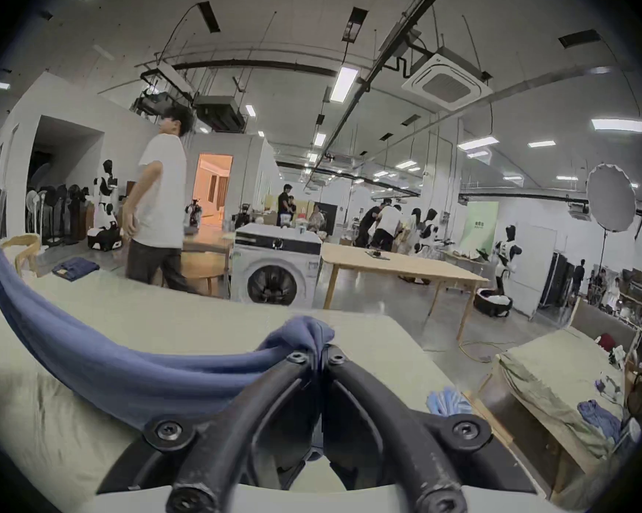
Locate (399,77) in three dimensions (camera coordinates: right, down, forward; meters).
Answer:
(2.092, -4.662, 3.908)

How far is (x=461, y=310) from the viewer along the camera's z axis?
2830 mm

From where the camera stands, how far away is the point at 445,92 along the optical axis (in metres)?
2.118

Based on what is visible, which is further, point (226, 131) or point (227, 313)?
point (226, 131)

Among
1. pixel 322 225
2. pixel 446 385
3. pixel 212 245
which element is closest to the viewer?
pixel 446 385

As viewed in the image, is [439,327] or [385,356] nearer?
[385,356]

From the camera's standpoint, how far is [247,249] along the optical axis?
1307 millimetres

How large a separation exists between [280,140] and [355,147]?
3.195 metres

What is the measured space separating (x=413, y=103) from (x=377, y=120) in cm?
209.7

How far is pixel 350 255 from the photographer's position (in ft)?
5.630

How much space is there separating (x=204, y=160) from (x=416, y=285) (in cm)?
692.2

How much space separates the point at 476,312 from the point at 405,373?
10.727 ft

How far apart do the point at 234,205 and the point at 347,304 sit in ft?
15.456

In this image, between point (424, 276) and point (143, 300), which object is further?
point (424, 276)

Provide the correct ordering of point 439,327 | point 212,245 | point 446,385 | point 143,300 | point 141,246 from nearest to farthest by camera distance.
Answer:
point 446,385
point 143,300
point 141,246
point 212,245
point 439,327

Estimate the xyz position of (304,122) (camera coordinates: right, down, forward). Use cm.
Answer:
(-67.1, -546.8, 741.1)

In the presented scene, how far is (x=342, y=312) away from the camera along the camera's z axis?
1.038m

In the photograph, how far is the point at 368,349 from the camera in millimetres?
743

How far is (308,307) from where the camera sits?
147.4 cm

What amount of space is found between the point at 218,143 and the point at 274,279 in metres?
5.927

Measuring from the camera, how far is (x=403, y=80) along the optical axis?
3.977 metres

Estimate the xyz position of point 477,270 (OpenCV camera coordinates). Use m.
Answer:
(3.294, 0.301, 3.628)

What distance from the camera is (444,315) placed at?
2.575m
